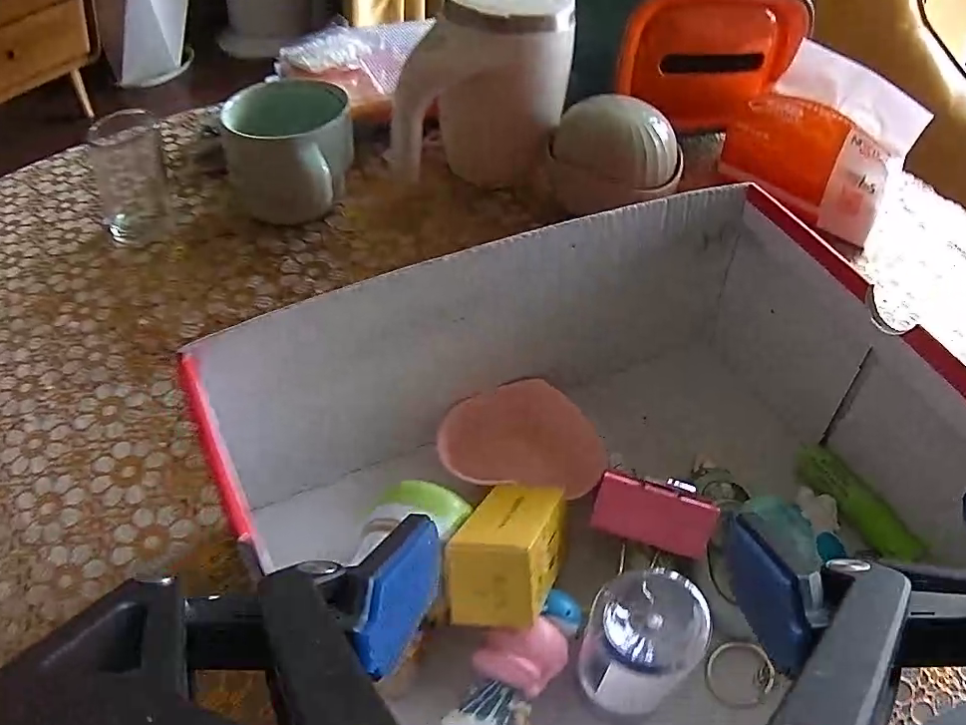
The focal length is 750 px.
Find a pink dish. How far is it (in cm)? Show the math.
Pixel: (522, 432)
Edges: (442, 420), (605, 447)
Size in pixels = sqrt((605 - 442)^2 + (447 - 420)^2) = 165 px
Real size ≈ 7.4 cm
Distance from the camera = focal length * real size / size in pixels = 750 * 7.4 / 165 = 33.6 cm
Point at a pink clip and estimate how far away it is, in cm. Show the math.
Pixel: (650, 513)
Edges: (645, 543), (664, 482)
Size in pixels = sqrt((664 - 645)^2 + (543 - 482)^2) = 64 px
Real size ≈ 2.6 cm
Distance from the camera = focal length * real size / size in pixels = 750 * 2.6 / 64 = 30.5 cm
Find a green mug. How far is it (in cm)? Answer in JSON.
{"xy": [284, 153], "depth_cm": 40.7}
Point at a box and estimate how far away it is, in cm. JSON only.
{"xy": [700, 323], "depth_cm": 40.9}
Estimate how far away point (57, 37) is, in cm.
123.0
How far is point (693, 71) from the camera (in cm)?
53.6
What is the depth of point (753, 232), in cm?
36.3
